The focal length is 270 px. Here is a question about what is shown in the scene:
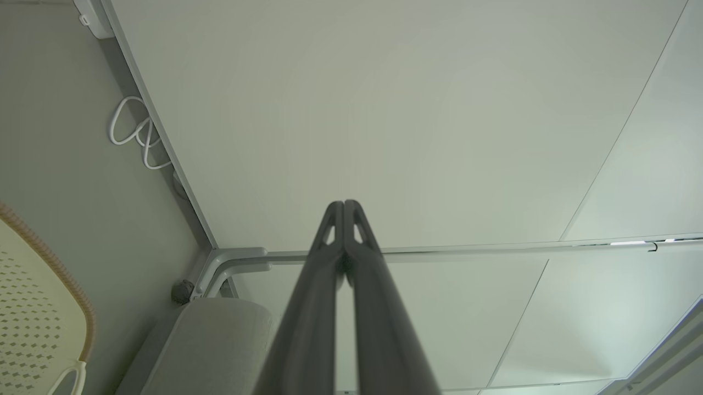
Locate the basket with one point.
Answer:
[38,307]

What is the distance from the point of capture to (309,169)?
2.441 ft

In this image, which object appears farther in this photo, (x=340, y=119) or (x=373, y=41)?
(x=340, y=119)

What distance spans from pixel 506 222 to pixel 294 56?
0.783 m

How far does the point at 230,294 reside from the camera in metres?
1.074

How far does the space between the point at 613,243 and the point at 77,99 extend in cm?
155.1

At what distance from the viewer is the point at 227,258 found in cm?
92.1

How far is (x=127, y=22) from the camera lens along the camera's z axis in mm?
534

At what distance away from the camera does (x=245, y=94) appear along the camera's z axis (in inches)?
24.63

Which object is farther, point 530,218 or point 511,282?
point 511,282

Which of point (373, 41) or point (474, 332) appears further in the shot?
point (474, 332)

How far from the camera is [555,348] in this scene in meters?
1.256

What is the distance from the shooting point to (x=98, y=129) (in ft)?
1.860

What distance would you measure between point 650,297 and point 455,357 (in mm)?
864

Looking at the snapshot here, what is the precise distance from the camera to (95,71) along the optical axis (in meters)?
0.562

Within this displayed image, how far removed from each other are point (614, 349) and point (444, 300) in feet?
3.466

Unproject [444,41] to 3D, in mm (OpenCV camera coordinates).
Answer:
(198, -314, 570)

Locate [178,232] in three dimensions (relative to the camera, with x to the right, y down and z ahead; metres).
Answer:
(-0.537, 0.136, 0.824)
